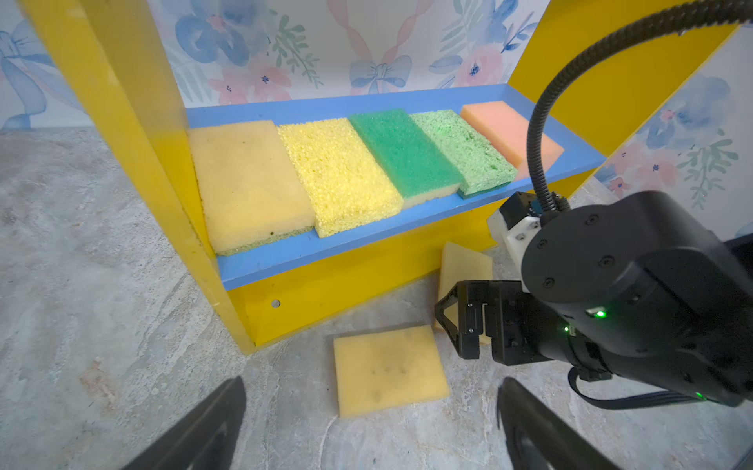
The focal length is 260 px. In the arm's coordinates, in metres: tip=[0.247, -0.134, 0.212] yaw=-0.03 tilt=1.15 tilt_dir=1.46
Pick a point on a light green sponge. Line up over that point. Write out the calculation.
Light green sponge: at (482, 165)
Where the gripper would land: (332, 441)
Error right in the image ~ 0.125 m
Error up in the image ~ 0.202 m
Image right, in the arm's axes = (cos(yaw), sin(yaw)) = (cos(-0.03), sin(-0.03)) = (1.000, -0.030)
Image up, in the arm's axes = (-sin(yaw), cos(yaw)) = (0.030, 1.000)
Move = error right * image right + error up * image up = 0.125 * (1.000, -0.030) + 0.202 * (0.030, 1.000) = (0.131, 0.198) m
Goal = tip + move = (0.247, -0.134) + (0.131, 0.198) = (0.378, 0.064) m
Distance to move = sqrt(0.131**2 + 0.198**2) = 0.237 m
Lined up already (within 0.02 m)? 0.237 >= 0.02, so no
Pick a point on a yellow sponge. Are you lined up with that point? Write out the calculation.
Yellow sponge: at (388, 366)
Where the gripper would land: (332, 441)
Error right in the image ~ 0.053 m
Error up in the image ~ 0.060 m
Image right, in the arm's axes = (cos(yaw), sin(yaw)) = (cos(-0.03), sin(-0.03)) = (1.000, -0.030)
Image up, in the arm's axes = (-sin(yaw), cos(yaw)) = (0.030, 1.000)
Move = error right * image right + error up * image up = 0.053 * (1.000, -0.030) + 0.060 * (0.030, 1.000) = (0.055, 0.058) m
Goal = tip + move = (0.247, -0.134) + (0.055, 0.058) = (0.302, -0.076) m
Distance to move = sqrt(0.055**2 + 0.058**2) = 0.080 m
Lined up (within 0.02 m)? 0.080 >= 0.02, so no
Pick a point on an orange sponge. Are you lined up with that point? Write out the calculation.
Orange sponge: at (492, 118)
Where the gripper would land: (332, 441)
Error right in the image ~ 0.154 m
Error up in the image ~ 0.276 m
Image right, in the arm's axes = (cos(yaw), sin(yaw)) = (cos(-0.03), sin(-0.03)) = (1.000, -0.030)
Image up, in the arm's axes = (-sin(yaw), cos(yaw)) = (0.030, 1.000)
Move = error right * image right + error up * image up = 0.154 * (1.000, -0.030) + 0.276 * (0.030, 1.000) = (0.162, 0.271) m
Goal = tip + move = (0.247, -0.134) + (0.162, 0.271) = (0.409, 0.137) m
Distance to move = sqrt(0.162**2 + 0.271**2) = 0.316 m
Lined up (within 0.02 m)? 0.316 >= 0.02, so no
